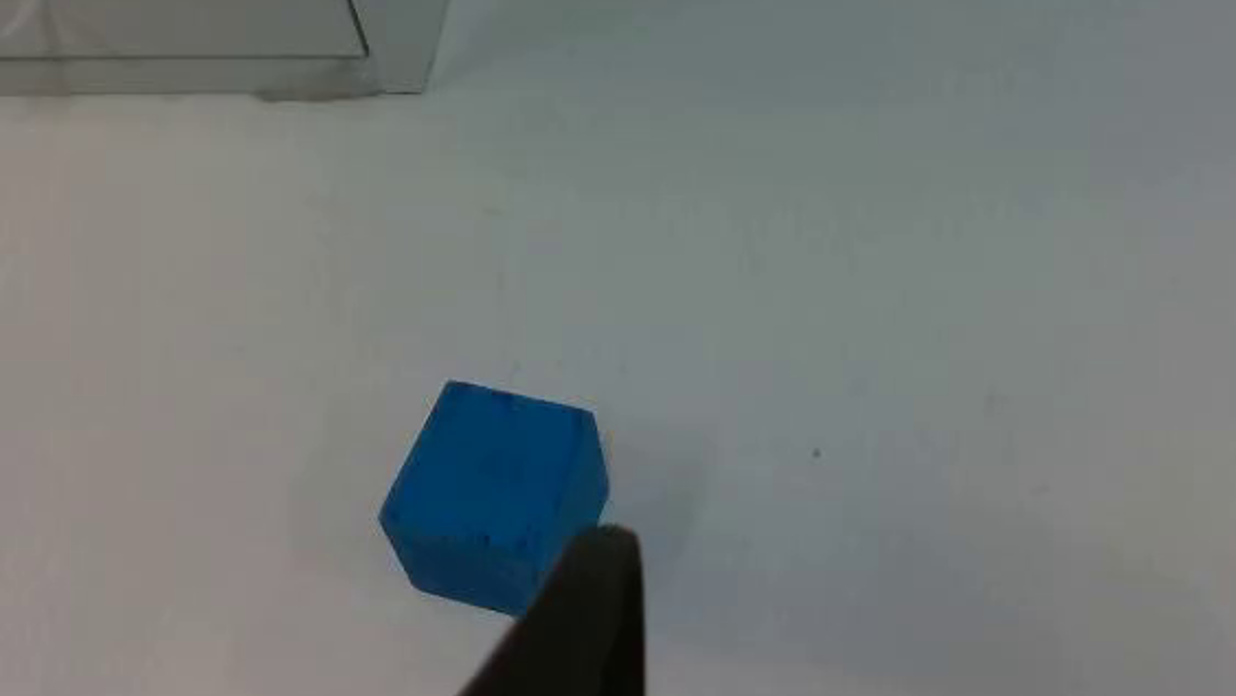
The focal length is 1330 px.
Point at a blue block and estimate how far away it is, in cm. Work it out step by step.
Location: (499, 481)
Edge pixels: (449, 595), (545, 403)
Apparent span = √((545 − 449)² + (595 − 403)²) = 215 px
True span ≈ 6.6 cm
Distance = focal length × true span ÷ apparent span = 1330 × 6.6 ÷ 215 = 40.8 cm
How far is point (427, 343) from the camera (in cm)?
48.1
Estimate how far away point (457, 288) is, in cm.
49.6
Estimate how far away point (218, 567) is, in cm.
42.9
